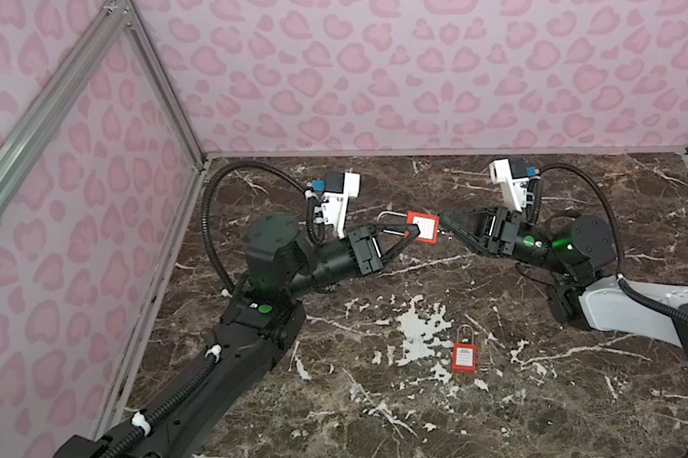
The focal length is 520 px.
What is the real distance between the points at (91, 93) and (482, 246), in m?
0.719
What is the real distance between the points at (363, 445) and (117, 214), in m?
0.617
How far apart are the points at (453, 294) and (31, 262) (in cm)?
67.8
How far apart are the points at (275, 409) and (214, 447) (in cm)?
10.4
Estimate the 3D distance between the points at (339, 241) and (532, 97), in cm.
65.2
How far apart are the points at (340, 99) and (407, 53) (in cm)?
18.9
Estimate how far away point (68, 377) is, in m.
0.837
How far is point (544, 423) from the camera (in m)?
0.844
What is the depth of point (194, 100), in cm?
115.2
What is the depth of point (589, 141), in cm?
125.8
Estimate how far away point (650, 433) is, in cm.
83.3
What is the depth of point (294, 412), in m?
0.858
